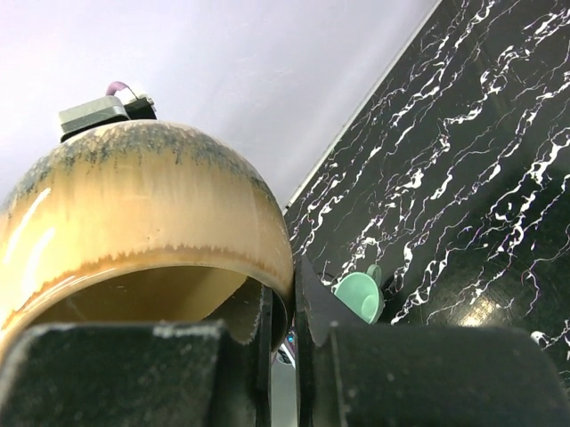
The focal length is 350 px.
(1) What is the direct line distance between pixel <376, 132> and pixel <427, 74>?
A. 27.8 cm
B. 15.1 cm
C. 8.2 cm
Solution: B.
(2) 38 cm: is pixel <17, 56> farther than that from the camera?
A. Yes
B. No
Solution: A.
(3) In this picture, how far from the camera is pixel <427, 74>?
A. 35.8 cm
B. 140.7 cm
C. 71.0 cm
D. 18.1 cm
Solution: C.
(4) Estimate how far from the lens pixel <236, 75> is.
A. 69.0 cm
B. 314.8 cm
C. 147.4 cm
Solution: A.
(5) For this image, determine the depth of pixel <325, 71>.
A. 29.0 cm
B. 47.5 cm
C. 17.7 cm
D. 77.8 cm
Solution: D.
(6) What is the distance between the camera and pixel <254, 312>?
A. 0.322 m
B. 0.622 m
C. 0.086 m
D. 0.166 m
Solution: C.
